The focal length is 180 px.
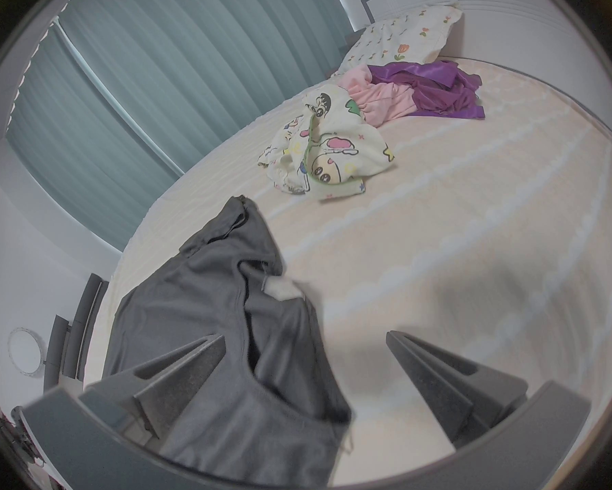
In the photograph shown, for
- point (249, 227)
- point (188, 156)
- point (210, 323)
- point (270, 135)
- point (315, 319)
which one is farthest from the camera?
point (188, 156)

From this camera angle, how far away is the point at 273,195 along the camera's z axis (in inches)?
10.73

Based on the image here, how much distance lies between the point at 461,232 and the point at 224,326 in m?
0.242

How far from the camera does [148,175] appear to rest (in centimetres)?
120.2

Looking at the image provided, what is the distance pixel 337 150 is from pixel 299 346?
198 millimetres

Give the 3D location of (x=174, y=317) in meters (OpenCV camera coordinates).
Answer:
(-0.196, 0.108, 0.212)

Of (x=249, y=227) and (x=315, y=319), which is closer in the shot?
(x=315, y=319)

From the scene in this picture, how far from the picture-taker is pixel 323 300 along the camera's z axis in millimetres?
145

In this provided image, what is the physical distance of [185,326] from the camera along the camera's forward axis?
7.48 inches

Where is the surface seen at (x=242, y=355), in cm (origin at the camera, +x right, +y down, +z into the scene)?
(-5.7, 10.1, 13.9)

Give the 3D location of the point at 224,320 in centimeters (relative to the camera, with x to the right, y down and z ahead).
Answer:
(-8.7, 8.1, 17.0)

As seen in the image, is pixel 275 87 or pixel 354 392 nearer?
pixel 354 392

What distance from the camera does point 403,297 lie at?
119 millimetres

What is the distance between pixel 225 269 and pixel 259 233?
6.2 cm

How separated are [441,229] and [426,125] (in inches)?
8.44

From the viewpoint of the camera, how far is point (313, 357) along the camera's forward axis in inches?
4.54

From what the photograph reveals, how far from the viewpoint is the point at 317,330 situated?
13.1cm

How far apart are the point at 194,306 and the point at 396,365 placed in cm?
23.6

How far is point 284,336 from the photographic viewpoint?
0.426 feet

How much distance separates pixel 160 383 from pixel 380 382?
12.2 centimetres

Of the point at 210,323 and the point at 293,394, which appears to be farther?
the point at 210,323

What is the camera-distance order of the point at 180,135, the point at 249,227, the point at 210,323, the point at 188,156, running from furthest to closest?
the point at 188,156 > the point at 180,135 > the point at 249,227 > the point at 210,323

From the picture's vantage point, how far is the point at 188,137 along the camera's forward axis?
44.16 inches
